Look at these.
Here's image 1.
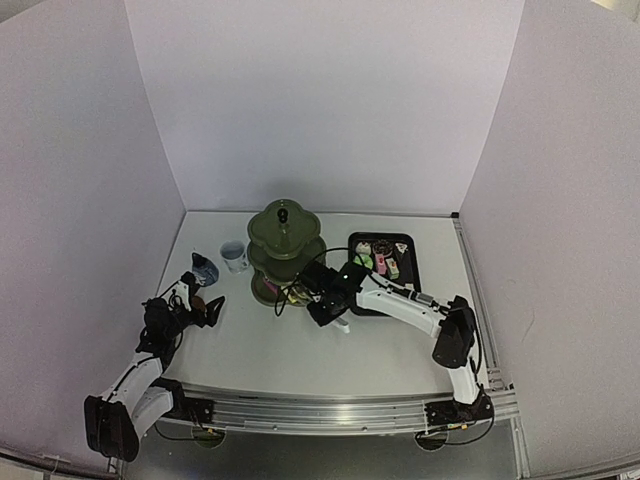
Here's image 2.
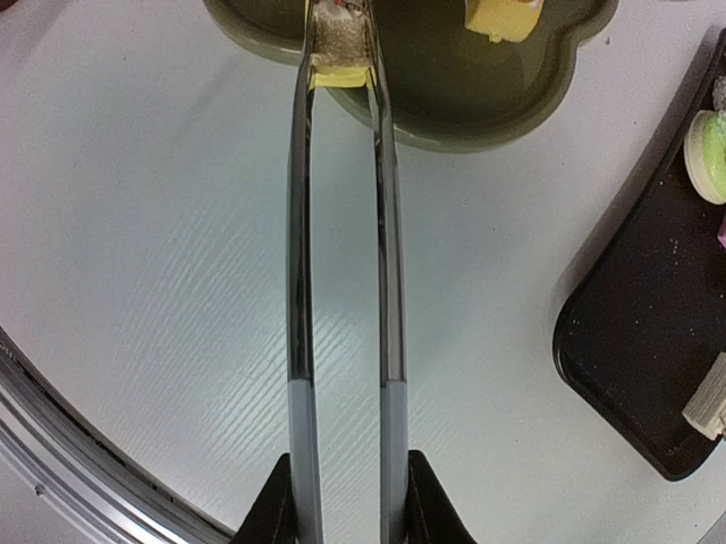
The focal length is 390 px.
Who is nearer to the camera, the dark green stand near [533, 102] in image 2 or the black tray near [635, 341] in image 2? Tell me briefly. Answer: The dark green stand is in front.
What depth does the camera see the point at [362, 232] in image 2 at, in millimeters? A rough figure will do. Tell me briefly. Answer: Its depth is about 216 mm.
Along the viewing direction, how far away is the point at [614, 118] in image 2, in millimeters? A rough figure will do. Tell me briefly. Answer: About 205 mm.
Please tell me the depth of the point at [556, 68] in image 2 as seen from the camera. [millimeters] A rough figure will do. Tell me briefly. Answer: The point at [556, 68] in image 2 sits about 190 mm away.
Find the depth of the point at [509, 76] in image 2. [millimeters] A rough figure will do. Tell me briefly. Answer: The depth is 198 mm.
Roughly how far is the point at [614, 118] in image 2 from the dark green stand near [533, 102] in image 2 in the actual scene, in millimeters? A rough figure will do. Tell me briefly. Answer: I get 70 mm.
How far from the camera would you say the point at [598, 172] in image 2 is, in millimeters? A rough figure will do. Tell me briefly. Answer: 210 mm.
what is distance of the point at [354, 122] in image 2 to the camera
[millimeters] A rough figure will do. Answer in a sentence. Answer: The camera is 207 mm from the point at [354, 122] in image 2.
